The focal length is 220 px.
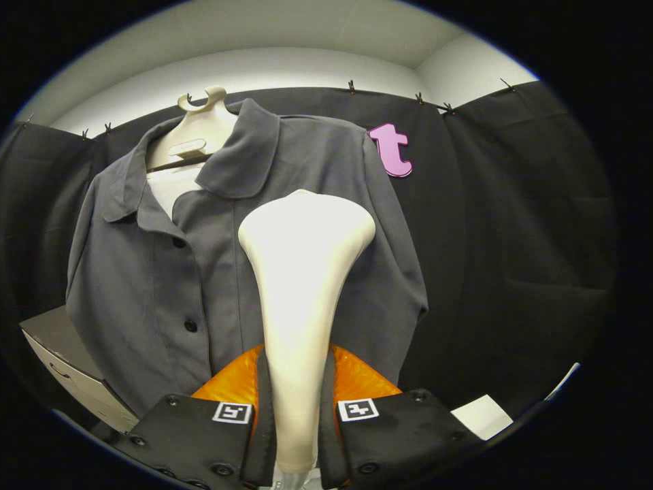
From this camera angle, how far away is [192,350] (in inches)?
6.39

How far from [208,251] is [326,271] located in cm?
11.7

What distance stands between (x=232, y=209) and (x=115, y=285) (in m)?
0.18

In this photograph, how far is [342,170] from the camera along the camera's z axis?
0.646ft

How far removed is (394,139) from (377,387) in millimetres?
990

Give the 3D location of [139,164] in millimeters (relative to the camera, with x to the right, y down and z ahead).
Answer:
(-218, -115, 171)

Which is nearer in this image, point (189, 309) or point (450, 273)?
point (189, 309)

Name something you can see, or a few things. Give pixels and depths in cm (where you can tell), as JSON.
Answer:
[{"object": "cream garment steamer", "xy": [300, 286], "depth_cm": 11.4}, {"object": "cream hanger", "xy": [202, 122]}, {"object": "white sheet", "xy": [483, 415]}, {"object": "dark grey shirt", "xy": [208, 272], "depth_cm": 17.3}, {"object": "grey box-like cabinet", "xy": [72, 367]}]

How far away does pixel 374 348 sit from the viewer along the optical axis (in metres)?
0.18

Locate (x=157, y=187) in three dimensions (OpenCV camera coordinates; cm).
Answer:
(-18.3, -7.5, 18.0)

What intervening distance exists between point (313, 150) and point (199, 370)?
282 millimetres

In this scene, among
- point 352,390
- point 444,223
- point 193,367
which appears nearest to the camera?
point 352,390

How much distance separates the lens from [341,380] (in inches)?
3.36

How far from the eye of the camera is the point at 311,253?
121 millimetres

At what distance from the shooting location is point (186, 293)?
0.563 feet

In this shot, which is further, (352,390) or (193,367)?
(193,367)

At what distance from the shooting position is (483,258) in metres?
0.79

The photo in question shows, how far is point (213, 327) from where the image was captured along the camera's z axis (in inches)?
6.94
